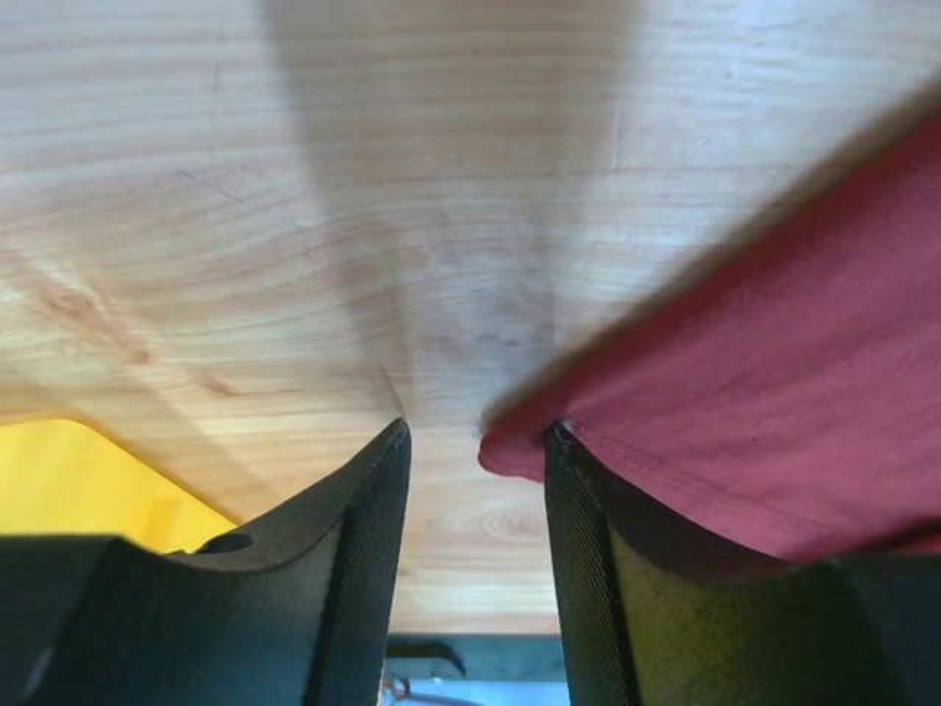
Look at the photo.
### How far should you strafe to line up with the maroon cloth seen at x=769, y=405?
6.8 cm right

